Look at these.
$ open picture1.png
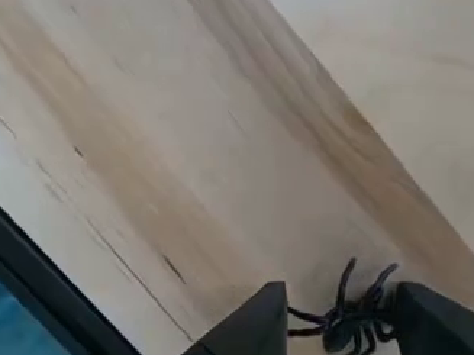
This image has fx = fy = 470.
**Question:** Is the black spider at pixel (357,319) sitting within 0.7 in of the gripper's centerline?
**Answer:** Yes

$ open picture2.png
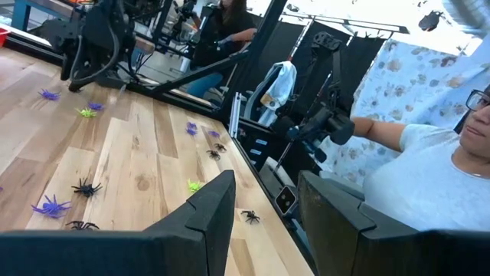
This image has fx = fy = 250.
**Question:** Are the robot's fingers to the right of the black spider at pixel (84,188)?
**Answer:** Yes

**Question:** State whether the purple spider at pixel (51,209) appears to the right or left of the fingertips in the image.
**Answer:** Left

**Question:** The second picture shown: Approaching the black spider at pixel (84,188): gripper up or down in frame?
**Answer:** Down

